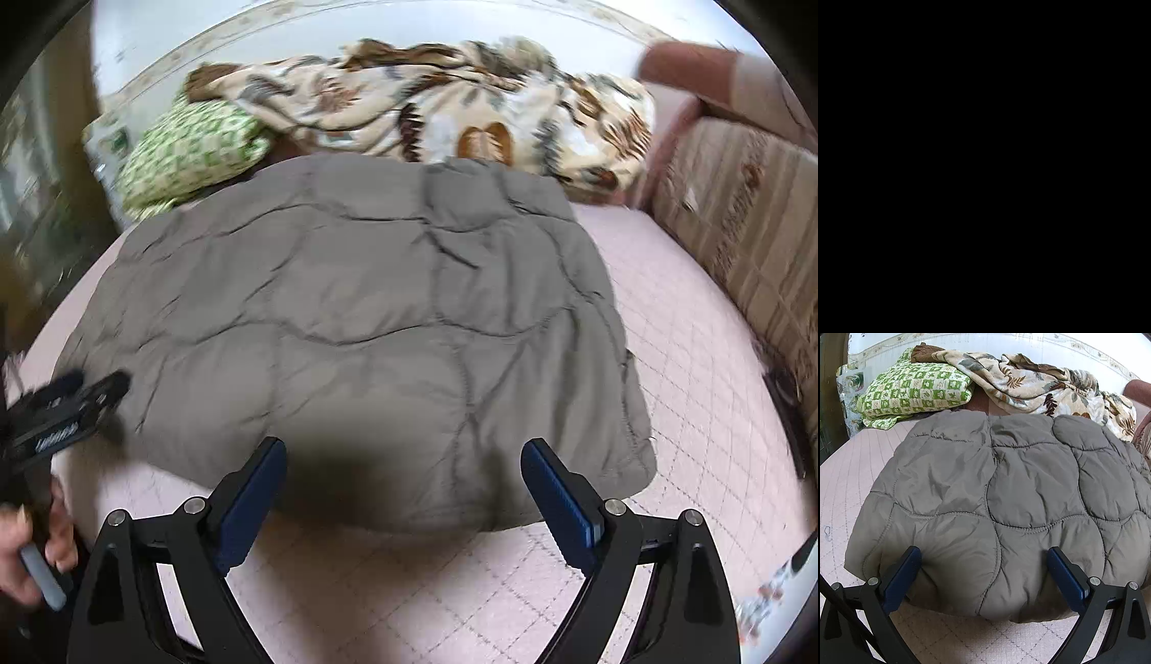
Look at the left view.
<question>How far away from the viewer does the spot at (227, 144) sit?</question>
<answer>about 0.443 meters</answer>
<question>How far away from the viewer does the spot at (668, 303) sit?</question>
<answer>about 0.295 meters</answer>
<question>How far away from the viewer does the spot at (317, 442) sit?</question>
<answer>about 0.141 meters</answer>
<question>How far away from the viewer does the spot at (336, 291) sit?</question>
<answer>about 0.170 meters</answer>
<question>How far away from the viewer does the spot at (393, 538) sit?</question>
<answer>about 0.163 meters</answer>
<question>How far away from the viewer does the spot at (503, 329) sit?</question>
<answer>about 0.171 meters</answer>
